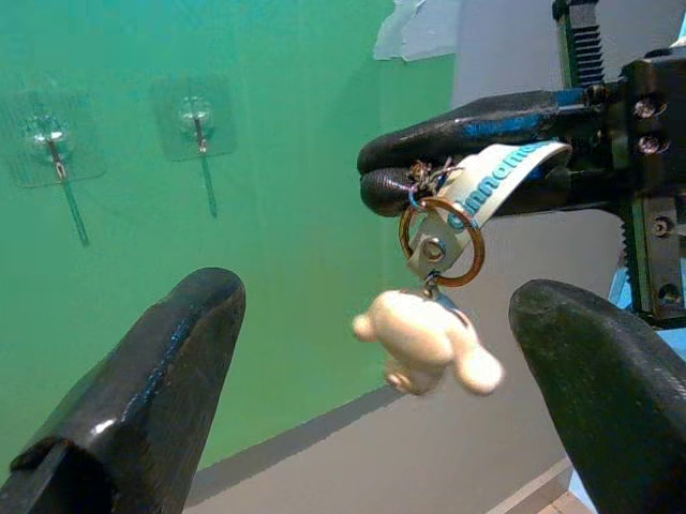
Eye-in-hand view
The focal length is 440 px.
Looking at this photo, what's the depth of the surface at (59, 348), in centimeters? 33.2 centimeters
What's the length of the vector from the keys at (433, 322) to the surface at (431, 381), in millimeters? 21 millimeters
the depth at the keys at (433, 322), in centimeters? 13.1 centimeters
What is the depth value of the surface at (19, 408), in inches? 13.2 inches
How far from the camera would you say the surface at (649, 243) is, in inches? 5.0 inches
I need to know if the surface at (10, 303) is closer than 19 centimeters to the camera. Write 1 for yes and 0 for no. 0
